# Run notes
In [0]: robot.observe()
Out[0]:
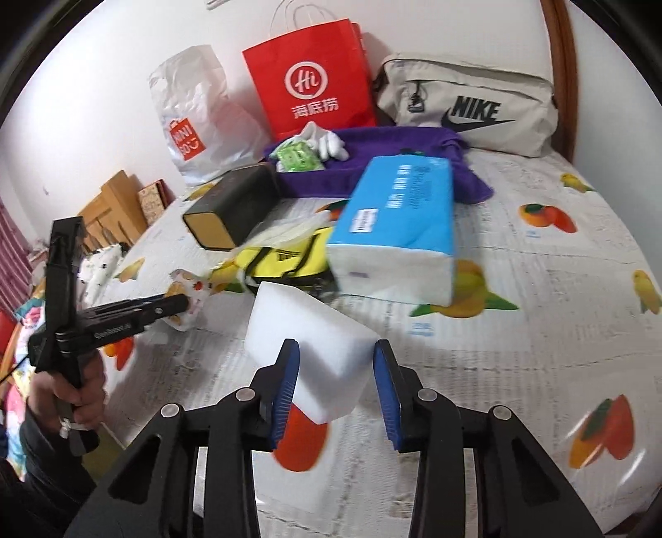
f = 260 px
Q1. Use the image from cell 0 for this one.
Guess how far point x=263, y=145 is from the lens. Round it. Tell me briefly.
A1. Approximately 0.51 metres.

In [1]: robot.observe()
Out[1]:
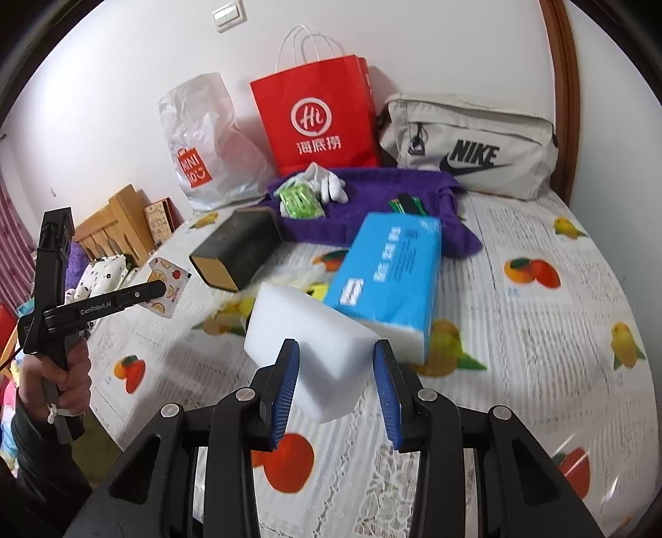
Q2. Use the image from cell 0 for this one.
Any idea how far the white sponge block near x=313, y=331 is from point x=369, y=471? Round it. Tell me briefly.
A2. approx 0.09 metres

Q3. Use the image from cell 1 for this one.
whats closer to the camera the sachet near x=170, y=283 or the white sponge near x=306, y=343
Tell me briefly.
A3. The white sponge.

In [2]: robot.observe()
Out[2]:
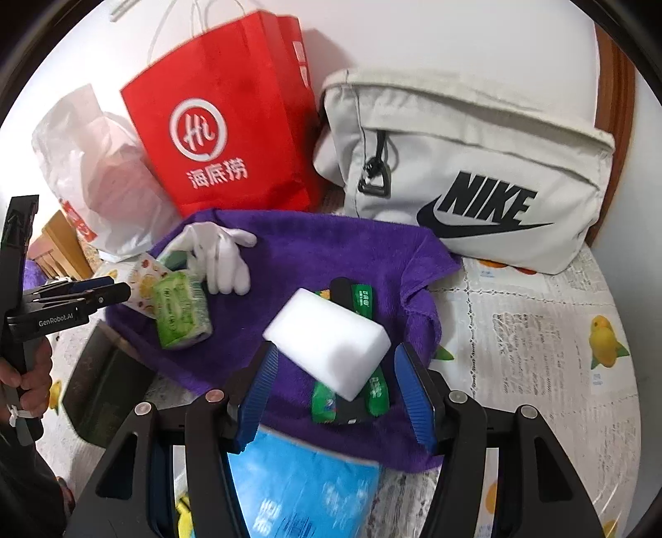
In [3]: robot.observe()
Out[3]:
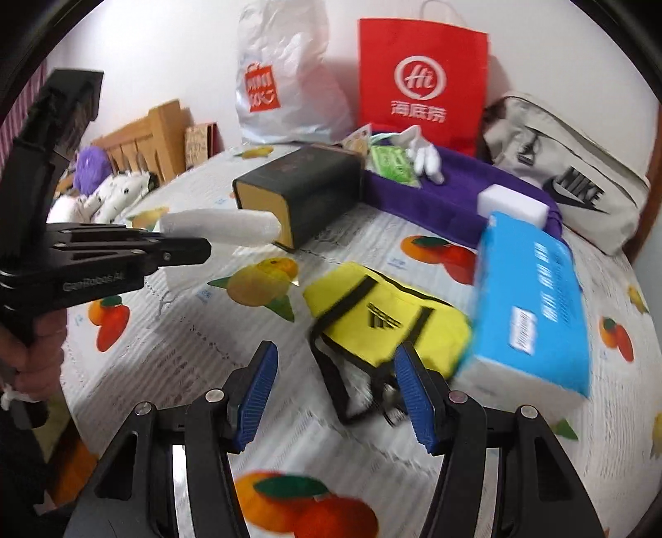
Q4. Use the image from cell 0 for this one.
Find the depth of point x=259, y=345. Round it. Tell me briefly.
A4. About 0.14 metres.

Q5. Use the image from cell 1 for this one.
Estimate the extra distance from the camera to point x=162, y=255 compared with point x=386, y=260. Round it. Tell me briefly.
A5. by 0.25 metres

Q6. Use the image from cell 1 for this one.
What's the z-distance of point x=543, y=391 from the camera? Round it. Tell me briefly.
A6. 0.15 metres from the camera.

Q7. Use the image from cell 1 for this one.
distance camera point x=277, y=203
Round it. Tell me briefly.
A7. 0.46 metres from the camera.

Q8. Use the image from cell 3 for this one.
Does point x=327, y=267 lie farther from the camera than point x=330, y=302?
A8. yes

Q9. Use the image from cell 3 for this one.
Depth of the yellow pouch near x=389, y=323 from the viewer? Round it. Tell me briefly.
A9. Close to 0.16 metres.

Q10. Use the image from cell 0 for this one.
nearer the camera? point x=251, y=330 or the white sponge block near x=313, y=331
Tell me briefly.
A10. The nearer one is the white sponge block near x=313, y=331.

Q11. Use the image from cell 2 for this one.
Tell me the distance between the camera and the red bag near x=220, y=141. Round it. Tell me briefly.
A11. 0.24 metres or so.

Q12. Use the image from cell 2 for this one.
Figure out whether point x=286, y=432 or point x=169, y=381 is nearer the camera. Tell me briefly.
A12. That would be point x=286, y=432.

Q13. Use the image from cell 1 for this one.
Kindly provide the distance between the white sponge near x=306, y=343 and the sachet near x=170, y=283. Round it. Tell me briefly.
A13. Close to 0.21 metres.

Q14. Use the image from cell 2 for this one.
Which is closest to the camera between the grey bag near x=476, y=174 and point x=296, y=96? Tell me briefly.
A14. Pretty sure it's the grey bag near x=476, y=174.

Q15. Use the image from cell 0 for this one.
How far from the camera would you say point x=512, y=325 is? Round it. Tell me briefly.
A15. I'd estimate 0.16 metres.

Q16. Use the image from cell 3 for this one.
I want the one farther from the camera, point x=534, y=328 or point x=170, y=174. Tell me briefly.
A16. It's point x=170, y=174.

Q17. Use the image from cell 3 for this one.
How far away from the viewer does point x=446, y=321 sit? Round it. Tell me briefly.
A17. It's roughly 0.15 metres from the lens.

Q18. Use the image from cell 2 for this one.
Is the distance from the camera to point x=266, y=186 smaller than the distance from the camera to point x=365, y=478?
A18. no

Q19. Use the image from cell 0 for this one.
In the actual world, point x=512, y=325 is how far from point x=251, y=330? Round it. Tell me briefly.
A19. It's about 0.18 metres.

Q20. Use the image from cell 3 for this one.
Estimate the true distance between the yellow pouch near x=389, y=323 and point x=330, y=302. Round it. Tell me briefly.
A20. Straight line: 0.04 metres.

